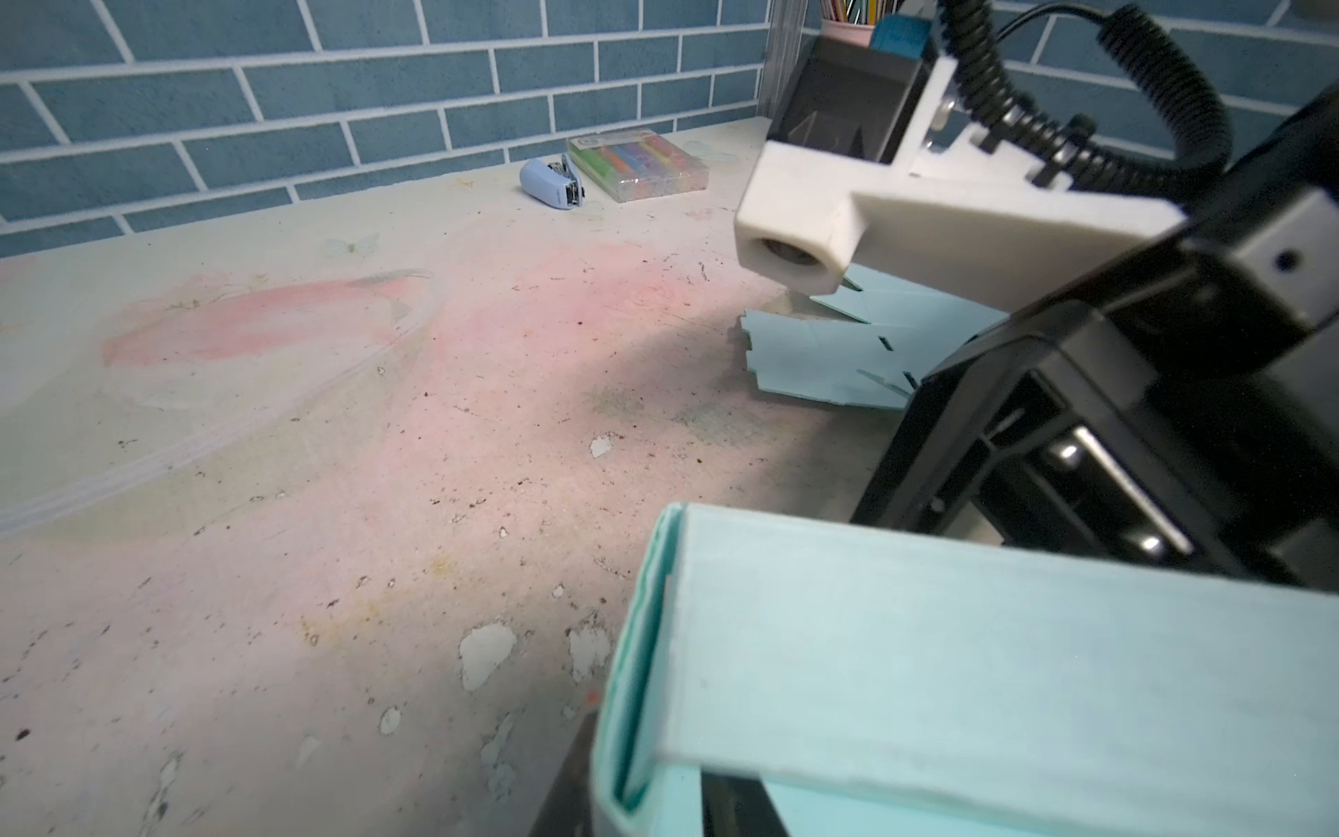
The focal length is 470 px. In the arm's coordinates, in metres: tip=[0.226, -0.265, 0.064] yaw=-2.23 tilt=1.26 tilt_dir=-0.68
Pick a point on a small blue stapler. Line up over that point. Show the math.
Small blue stapler: at (551, 181)
Where the gripper would land: (637, 804)
Error right in the image ≈ -0.080 m
Error up in the image ≈ 0.429 m
Image right, in the arm's axes = (cos(yaw), sin(yaw)) = (cos(-2.23), sin(-2.23)) = (-0.612, -0.790)
Image up, in the arm's axes = (-sin(yaw), cos(yaw)) = (0.790, -0.612)
Move = error right × image right + error up × image up = -0.080 × (-0.612, -0.790) + 0.429 × (0.790, -0.612) = (0.388, -0.199) m
Target = tip + move = (0.226, -0.265) + (0.388, -0.199) = (0.614, -0.464) m
Length of the move = √(0.388² + (-0.199)²) = 0.436 m
Lined up to begin with (within 0.02 m)? 0.436 ≥ 0.02, so no
